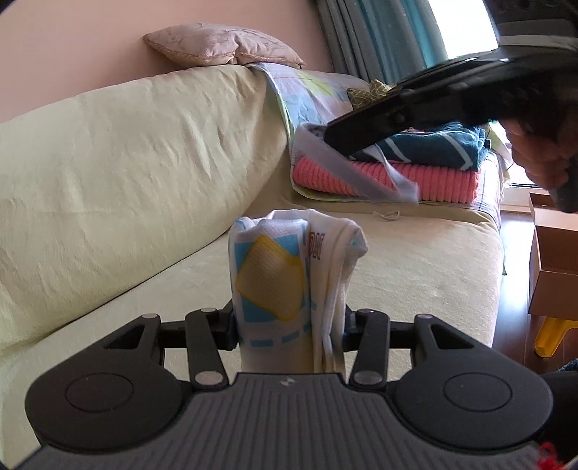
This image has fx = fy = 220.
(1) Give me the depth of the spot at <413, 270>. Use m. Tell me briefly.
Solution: The estimated depth of the spot at <413, 270> from the camera is 0.361 m.
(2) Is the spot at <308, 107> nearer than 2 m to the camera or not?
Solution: yes
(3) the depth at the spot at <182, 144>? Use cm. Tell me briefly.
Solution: The camera is separated from the spot at <182, 144> by 53.2 cm.
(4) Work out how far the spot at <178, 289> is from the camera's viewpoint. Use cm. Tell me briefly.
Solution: From where the picture was taken, the spot at <178, 289> is about 44.6 cm away.
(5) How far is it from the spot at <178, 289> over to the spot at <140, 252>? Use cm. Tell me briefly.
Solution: From the spot at <178, 289> to the spot at <140, 252> it is 15.0 cm.
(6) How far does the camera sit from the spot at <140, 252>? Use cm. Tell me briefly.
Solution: The spot at <140, 252> has a depth from the camera of 48.8 cm.
